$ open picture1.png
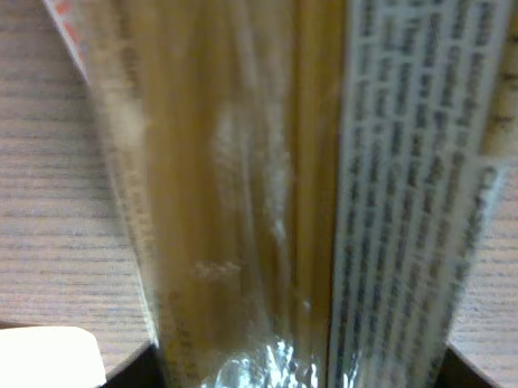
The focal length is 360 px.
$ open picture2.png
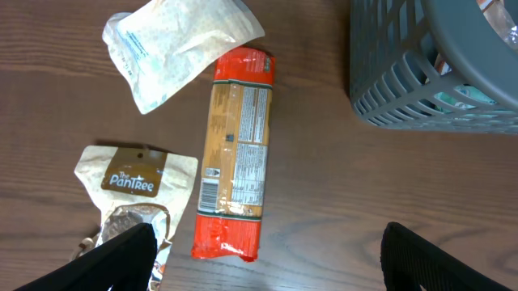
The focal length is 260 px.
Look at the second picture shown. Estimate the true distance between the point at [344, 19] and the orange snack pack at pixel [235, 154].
I get 26.3 centimeters.
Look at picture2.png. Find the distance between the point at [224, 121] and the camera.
About 35.6 centimeters from the camera.
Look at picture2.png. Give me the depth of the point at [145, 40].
The camera is 35.0 centimeters from the point at [145, 40].
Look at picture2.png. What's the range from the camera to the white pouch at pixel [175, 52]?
Depth: 36.6 centimeters.
